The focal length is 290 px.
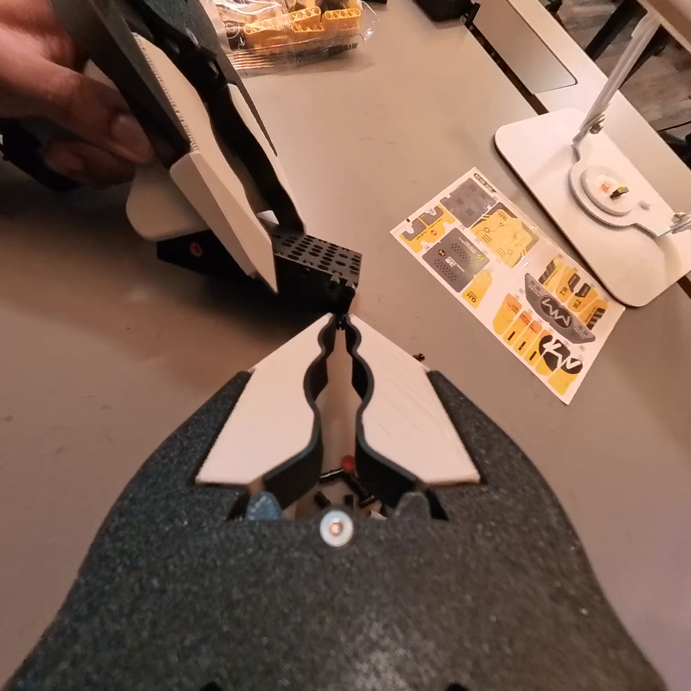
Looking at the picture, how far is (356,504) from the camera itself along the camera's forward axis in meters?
0.168

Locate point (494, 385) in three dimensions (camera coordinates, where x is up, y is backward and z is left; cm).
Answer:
(-3.0, -21.4, -11.0)

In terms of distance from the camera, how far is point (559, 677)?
1.47 inches

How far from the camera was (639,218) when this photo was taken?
11.82 inches

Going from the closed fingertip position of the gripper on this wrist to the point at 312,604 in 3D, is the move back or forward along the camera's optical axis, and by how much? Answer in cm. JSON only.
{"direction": "back", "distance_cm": 10.9}

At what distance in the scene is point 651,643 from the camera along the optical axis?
0.594 ft

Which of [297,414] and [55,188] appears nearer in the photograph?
[297,414]

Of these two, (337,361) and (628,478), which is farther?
(628,478)

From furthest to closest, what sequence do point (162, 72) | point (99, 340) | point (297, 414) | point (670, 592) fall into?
point (670, 592) > point (99, 340) > point (162, 72) > point (297, 414)

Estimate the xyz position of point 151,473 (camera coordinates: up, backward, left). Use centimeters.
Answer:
(-2.9, -6.6, 4.4)

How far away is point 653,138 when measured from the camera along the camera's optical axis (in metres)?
0.371

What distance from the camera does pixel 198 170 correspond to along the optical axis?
11.4 cm

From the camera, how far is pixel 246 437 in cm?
7.4

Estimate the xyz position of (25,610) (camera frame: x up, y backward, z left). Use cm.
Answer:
(-11.7, -12.7, 14.0)

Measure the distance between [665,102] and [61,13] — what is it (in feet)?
10.726

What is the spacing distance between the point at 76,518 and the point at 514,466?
193 millimetres

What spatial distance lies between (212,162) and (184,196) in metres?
0.025

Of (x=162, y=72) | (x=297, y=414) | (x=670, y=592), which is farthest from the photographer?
(x=670, y=592)

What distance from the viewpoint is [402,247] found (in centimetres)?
23.5

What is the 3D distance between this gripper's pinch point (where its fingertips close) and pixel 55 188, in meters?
0.197

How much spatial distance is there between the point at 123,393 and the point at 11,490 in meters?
0.060

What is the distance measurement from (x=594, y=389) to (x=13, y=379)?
1.253 ft

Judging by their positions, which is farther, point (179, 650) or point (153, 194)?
point (153, 194)

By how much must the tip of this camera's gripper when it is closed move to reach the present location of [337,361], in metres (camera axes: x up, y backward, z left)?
(-0.025, -0.041, 0.005)

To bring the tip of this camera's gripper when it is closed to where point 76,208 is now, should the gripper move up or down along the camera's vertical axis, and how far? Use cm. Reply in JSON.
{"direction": "up", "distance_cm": 7.4}

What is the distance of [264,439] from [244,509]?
0.054 ft

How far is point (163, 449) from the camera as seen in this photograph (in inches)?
2.79
